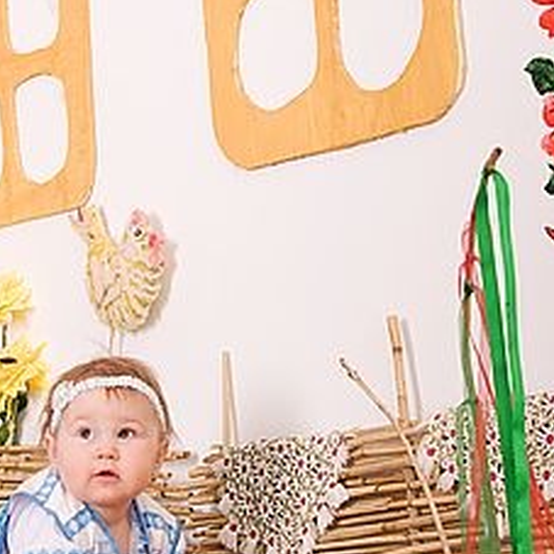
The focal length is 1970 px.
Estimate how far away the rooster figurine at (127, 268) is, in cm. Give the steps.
Edges: (88, 204), (120, 347)
Real size ≈ 17.4 cm
Apparent size = sqrt((120 - 88)^2 + (347 - 204)^2) = 147 px
Depth = focal length * real size / apparent size = 1970 * 17.4 / 147 = 233.2 cm
